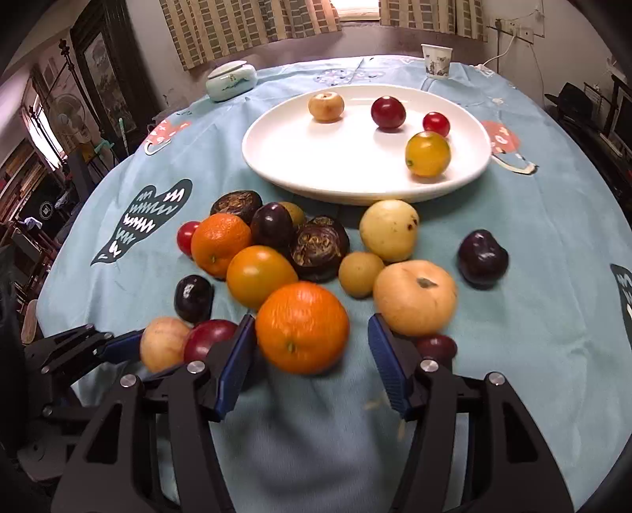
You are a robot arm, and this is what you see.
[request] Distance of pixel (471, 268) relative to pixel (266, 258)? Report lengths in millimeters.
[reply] It's about 123 millimeters.
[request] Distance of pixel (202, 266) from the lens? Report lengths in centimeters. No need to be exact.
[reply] I'd estimate 15 centimeters.
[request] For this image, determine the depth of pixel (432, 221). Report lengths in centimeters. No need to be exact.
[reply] 17 centimeters, roughly.
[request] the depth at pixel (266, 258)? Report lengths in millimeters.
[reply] It's roughly 136 millimeters from the lens.
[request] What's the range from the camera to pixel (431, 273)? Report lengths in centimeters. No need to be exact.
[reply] The depth is 11 centimeters.
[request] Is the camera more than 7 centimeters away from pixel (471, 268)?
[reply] Yes
